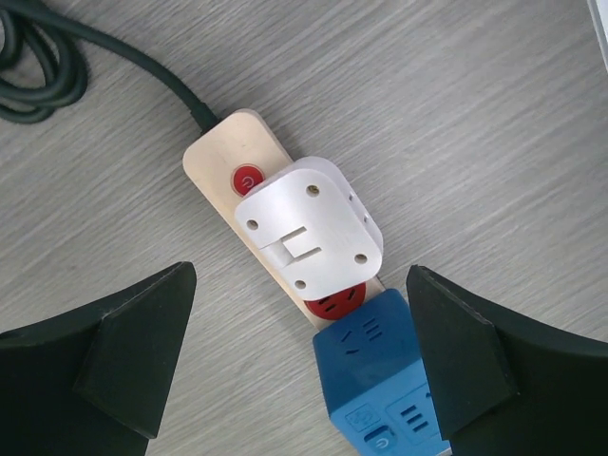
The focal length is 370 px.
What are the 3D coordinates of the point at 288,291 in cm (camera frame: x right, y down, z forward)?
(-1.0, 3.6, 21.2)

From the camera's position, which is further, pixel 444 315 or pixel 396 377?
pixel 396 377

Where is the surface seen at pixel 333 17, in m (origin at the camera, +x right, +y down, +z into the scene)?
(0.015, -0.111, 0.195)

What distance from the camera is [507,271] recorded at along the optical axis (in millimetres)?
258

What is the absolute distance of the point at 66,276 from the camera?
8.99 inches

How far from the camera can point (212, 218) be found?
0.225 m

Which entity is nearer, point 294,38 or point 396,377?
point 396,377

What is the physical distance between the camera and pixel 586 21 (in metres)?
0.208

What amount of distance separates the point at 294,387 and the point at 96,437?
0.679 ft

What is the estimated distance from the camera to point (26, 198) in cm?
21.0

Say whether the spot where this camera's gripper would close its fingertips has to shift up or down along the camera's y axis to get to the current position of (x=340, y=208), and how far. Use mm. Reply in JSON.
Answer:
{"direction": "up", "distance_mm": 26}

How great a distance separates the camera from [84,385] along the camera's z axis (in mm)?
76

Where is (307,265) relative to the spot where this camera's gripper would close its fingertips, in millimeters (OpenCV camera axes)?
(4, 1, 34)

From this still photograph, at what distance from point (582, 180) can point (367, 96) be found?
0.510ft

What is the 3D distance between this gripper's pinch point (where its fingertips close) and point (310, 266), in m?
0.035

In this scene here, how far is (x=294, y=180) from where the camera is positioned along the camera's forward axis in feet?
0.537

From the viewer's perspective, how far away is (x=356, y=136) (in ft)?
0.712

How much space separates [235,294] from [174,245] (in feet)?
0.163

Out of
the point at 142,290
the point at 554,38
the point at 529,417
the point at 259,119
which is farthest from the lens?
the point at 554,38

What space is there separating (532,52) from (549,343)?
0.666 feet

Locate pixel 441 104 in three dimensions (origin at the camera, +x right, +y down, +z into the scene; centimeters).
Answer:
(7.9, -7.2, 21.5)

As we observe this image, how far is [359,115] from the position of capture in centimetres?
21.3

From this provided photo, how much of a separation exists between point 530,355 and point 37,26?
237 mm

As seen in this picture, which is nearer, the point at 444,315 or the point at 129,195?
the point at 444,315

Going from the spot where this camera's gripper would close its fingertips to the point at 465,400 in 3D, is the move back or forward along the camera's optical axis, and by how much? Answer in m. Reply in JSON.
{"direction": "back", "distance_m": 0.054}

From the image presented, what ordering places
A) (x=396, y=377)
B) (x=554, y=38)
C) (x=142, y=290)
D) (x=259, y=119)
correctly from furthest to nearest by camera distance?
(x=554, y=38)
(x=259, y=119)
(x=396, y=377)
(x=142, y=290)

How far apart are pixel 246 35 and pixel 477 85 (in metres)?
0.133
